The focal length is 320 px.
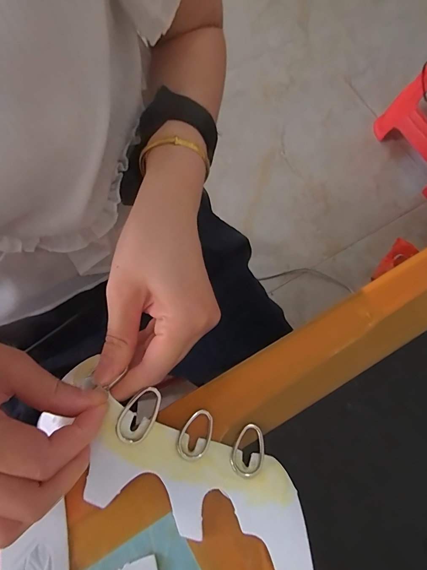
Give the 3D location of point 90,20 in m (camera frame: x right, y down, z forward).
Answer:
(-0.069, -0.150, 0.182)

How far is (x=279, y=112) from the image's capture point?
1177 millimetres

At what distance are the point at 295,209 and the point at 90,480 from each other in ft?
3.204

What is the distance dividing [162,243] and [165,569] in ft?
0.613

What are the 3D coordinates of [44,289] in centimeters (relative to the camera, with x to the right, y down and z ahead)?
(-17.9, 0.5, 34.1)

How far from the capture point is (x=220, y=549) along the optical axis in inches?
7.26

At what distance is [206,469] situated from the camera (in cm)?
19.1

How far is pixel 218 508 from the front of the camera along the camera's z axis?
0.188m

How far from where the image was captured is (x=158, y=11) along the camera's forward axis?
0.686 feet

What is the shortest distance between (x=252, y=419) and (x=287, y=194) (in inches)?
37.42

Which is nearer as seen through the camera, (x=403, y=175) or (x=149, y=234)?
(x=149, y=234)

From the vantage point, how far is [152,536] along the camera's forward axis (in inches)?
7.35

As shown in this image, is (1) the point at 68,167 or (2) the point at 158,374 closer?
(2) the point at 158,374

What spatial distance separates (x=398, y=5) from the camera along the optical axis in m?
1.156

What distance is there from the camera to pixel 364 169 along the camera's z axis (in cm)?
107.9

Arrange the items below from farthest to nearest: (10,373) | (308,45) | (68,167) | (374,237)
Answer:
1. (308,45)
2. (374,237)
3. (68,167)
4. (10,373)

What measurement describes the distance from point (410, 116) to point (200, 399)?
3.650ft

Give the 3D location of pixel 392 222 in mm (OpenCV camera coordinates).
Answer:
(573, -200, 1029)

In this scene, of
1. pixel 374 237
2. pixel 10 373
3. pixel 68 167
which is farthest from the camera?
pixel 374 237

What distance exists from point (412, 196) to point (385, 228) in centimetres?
14.6

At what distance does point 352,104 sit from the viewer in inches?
44.10

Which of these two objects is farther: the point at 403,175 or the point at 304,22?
the point at 304,22

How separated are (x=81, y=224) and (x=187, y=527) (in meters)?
0.245
